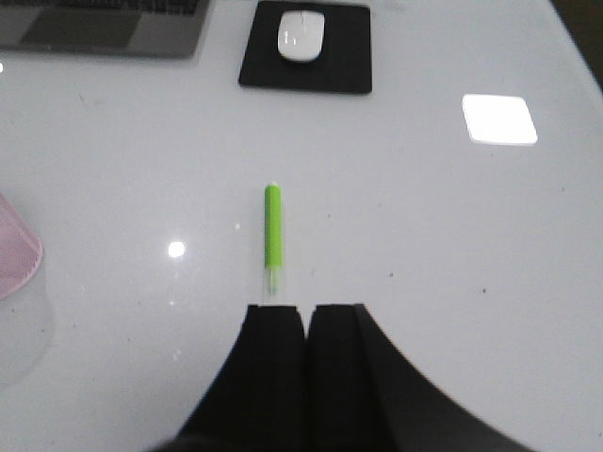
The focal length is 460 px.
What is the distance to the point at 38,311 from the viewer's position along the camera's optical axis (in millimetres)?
386

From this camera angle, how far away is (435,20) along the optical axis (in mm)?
658

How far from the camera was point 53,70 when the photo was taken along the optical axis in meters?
0.57

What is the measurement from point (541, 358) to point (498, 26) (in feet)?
1.56

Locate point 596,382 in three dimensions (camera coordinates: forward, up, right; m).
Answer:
(0.366, -0.131, 0.234)

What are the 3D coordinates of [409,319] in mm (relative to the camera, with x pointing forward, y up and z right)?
(392, -88, 93)

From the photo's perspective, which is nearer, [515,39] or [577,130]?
[577,130]

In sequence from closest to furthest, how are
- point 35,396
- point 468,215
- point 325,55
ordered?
point 35,396 < point 468,215 < point 325,55

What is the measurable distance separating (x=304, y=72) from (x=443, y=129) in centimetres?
18.1

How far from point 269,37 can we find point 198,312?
394mm

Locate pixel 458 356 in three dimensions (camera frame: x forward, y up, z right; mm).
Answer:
(375, -113, 128)

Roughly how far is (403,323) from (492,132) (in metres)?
0.26

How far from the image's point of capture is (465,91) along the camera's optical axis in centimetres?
56.5

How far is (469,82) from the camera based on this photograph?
1.891 feet

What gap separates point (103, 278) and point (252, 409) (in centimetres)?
36.5

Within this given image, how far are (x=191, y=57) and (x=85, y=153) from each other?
0.19 metres

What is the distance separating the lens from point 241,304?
39.4 centimetres

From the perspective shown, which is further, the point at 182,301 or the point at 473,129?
the point at 473,129

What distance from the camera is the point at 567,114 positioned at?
1.791 feet

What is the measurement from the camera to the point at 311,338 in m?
0.10

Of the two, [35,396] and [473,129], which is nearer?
[35,396]

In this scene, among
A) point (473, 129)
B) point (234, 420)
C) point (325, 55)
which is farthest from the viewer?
point (325, 55)

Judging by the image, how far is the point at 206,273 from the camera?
0.41 metres
